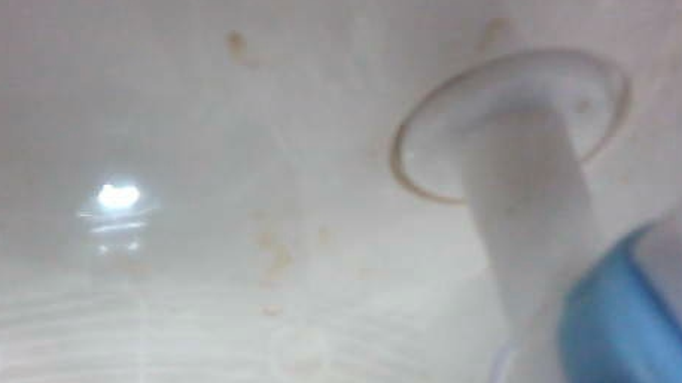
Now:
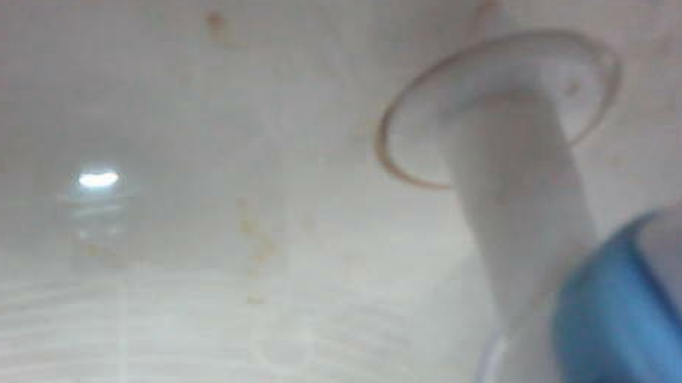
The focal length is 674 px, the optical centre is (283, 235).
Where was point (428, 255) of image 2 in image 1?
[442, 269]
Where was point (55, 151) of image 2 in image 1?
[82, 163]
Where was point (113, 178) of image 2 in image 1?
[136, 192]
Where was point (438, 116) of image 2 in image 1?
[451, 132]
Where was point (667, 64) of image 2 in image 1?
[676, 83]
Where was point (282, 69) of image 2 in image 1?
[299, 86]
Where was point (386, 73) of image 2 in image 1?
[399, 91]
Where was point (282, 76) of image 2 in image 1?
[299, 93]
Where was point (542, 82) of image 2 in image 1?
[552, 100]
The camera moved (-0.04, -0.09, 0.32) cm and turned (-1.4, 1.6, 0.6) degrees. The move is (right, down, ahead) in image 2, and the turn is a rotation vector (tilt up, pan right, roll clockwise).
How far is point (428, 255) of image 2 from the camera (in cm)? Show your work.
Same point in image 1: (442, 269)
Lens distortion: small
Corrected for the turn = (442, 269) rotated by (1.4, -1.6, -0.6) degrees = (422, 251)
Disparity in x = 422 − 428 = -6 px, too small to triangulate
Depth ≈ 13.9 cm
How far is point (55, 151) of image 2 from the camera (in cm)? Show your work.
Same point in image 1: (82, 163)
Lens distortion: small
Corrected for the turn = (82, 163) rotated by (1.4, -1.6, -0.6) degrees = (60, 148)
Disparity in x = 60 − 55 = 5 px, too small to triangulate
Depth ≈ 9.5 cm
